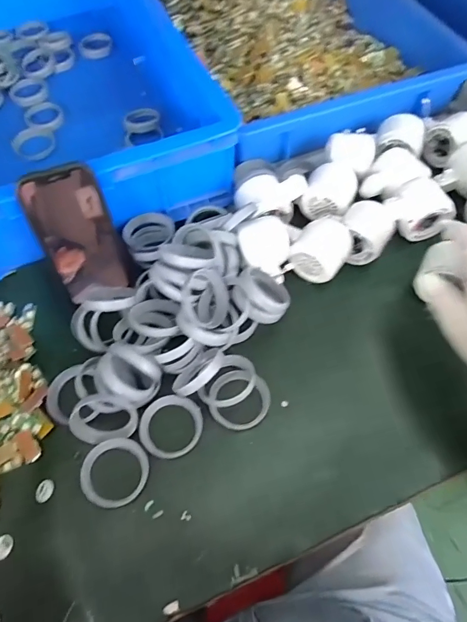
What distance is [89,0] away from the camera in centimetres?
81.2

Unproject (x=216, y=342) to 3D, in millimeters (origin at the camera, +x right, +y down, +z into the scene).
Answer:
(-17, 32, 409)

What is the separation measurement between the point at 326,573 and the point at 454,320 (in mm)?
316

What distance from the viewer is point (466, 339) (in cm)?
36.0

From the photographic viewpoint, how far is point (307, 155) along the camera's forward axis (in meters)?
0.59

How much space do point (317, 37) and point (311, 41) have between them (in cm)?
1.9

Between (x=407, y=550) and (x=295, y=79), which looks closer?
(x=407, y=550)

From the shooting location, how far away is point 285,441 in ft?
1.36

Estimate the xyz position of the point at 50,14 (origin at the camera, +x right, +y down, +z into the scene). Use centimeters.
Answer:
(-35.6, -57.5, 80.7)

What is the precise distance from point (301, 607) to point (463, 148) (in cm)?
57.3

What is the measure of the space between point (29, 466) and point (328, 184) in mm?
457

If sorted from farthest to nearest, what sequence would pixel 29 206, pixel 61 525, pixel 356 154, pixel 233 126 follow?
pixel 356 154 > pixel 233 126 > pixel 29 206 > pixel 61 525

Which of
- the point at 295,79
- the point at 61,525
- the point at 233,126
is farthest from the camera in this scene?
the point at 295,79

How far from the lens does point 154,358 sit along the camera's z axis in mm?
397

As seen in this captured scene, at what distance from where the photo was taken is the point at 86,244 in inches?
17.41

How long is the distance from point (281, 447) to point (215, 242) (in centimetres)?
21.9

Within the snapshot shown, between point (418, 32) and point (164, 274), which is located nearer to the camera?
point (164, 274)

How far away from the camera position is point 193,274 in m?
0.40

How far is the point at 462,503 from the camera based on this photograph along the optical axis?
40.49 inches

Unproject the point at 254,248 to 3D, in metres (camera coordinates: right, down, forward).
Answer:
(0.023, -0.069, 0.466)

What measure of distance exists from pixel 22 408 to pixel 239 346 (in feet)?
0.76

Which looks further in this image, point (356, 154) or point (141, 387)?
point (356, 154)

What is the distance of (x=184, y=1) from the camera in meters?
0.75
